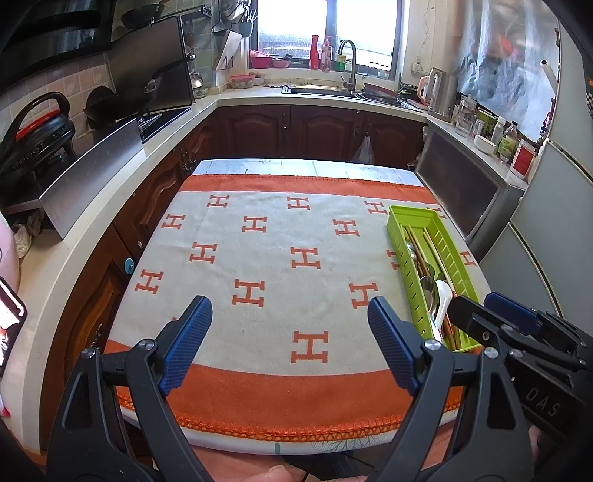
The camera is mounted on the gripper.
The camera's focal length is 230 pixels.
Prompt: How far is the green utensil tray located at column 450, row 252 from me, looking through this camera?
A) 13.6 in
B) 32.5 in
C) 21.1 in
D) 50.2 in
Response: A)

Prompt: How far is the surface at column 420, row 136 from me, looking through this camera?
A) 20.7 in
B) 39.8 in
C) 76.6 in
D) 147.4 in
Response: B)

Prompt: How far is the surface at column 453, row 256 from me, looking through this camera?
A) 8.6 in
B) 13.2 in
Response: B)

